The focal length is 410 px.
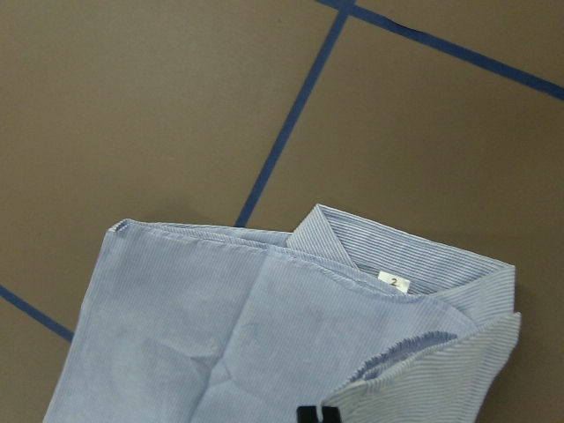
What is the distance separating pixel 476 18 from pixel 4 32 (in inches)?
18.62

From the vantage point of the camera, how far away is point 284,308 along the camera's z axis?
1.161ft

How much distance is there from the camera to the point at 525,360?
318 millimetres

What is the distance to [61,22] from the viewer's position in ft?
1.384

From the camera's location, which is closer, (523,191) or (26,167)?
(523,191)

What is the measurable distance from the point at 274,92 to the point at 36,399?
383 mm

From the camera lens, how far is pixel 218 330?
364 mm

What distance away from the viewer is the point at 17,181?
0.423 m

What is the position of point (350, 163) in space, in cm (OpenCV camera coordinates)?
(5.8, -4.1, 35.4)

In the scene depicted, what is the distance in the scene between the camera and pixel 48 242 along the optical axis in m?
0.412

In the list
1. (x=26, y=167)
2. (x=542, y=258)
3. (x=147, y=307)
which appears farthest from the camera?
(x=26, y=167)

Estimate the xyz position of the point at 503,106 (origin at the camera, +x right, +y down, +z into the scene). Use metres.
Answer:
(0.180, -0.085, 0.332)

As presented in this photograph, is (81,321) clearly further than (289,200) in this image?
Yes

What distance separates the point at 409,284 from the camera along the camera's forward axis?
0.336 metres

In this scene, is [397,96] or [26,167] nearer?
[397,96]

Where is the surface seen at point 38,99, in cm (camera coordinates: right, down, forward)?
(-25.5, -11.6, 42.3)

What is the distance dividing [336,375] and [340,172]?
17.3 cm

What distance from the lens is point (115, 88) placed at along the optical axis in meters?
0.404

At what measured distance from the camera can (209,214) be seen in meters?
0.375

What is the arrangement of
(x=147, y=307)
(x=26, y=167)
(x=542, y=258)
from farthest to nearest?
(x=26, y=167), (x=147, y=307), (x=542, y=258)

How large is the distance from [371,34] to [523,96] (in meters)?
0.136

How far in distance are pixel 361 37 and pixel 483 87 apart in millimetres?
111

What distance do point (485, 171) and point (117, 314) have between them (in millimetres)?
352
